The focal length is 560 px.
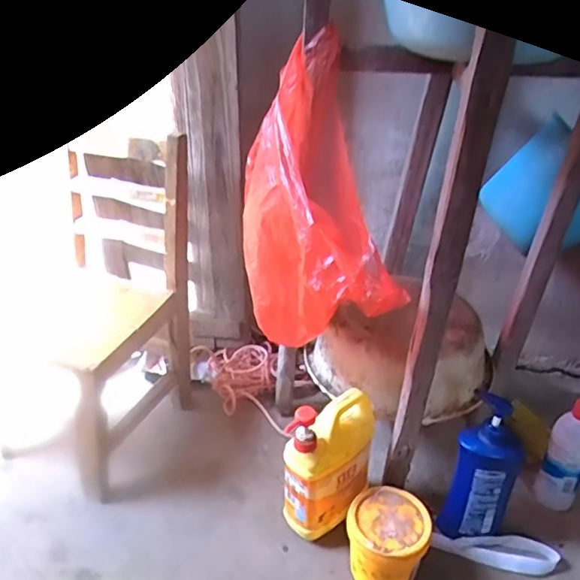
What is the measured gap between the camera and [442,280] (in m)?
0.676

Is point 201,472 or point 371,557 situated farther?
point 201,472

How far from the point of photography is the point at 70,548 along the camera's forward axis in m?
0.840

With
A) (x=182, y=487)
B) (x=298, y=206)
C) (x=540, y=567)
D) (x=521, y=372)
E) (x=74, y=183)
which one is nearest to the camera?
(x=298, y=206)

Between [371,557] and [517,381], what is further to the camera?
[517,381]

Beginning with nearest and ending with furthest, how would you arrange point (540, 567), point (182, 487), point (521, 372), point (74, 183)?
1. point (540, 567)
2. point (182, 487)
3. point (74, 183)
4. point (521, 372)

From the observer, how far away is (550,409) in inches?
47.04

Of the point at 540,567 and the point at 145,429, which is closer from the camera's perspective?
the point at 540,567

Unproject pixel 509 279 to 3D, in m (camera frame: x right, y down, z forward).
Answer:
(0.428, -0.021, 1.090)

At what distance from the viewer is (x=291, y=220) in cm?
73.0

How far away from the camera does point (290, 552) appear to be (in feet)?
2.751

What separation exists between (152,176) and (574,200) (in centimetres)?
72.2

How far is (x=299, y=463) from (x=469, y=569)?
0.313m

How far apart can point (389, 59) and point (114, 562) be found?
811 mm

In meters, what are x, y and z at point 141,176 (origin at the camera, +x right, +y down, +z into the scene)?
(-0.283, -0.215, 1.066)

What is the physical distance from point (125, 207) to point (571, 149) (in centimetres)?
78.3

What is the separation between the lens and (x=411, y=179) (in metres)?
1.065

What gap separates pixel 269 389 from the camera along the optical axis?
1.112m

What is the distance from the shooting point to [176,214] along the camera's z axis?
964 millimetres

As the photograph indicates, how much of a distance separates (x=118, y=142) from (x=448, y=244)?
68.5 cm

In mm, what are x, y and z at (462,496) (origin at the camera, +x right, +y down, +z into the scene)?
(255, 305, 827)

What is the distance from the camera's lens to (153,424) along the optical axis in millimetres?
1024

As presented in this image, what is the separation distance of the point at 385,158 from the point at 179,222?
42.6 cm
